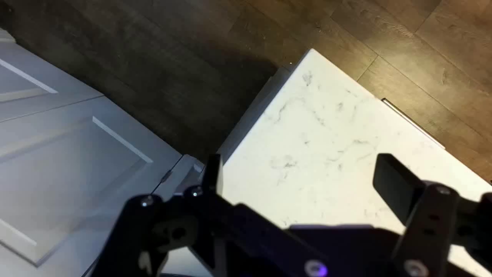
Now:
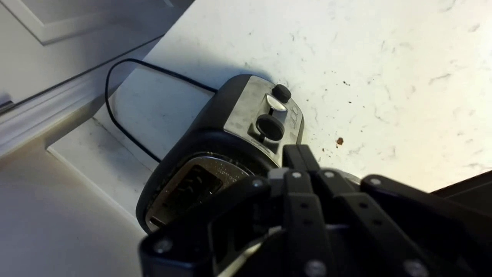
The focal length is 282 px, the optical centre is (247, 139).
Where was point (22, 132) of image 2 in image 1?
out of view
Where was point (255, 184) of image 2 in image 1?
on the gripper
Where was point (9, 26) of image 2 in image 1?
[4, 262]
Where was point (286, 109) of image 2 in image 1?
out of view
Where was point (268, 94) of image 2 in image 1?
out of view
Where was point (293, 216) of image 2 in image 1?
on the gripper
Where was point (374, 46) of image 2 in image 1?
[359, 215]
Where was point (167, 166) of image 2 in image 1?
out of view
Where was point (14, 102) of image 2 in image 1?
out of view
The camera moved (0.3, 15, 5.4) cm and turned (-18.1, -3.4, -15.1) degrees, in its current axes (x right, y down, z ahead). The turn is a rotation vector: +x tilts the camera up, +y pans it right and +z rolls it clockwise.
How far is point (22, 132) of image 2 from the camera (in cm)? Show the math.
In image 1: out of view, so can't triangulate
Depth by eye ~ 46.5 cm
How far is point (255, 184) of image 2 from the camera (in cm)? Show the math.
In image 1: it moves with the camera, so can't triangulate
Depth by eye ~ 12.1 cm
